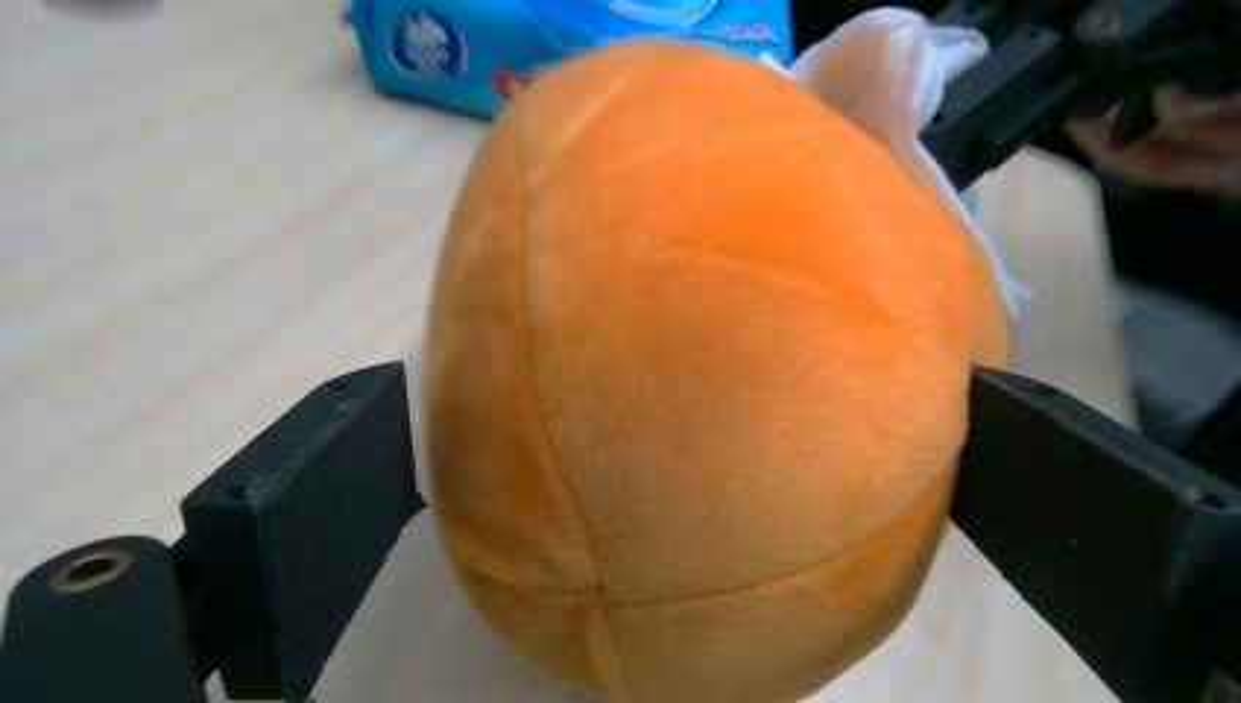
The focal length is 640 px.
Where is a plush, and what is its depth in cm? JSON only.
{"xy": [718, 306], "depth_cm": 7.0}
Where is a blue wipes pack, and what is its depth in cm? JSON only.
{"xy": [455, 51], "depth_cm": 27.6}
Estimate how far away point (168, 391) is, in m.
0.181
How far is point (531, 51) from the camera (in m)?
0.271
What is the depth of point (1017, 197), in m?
0.355
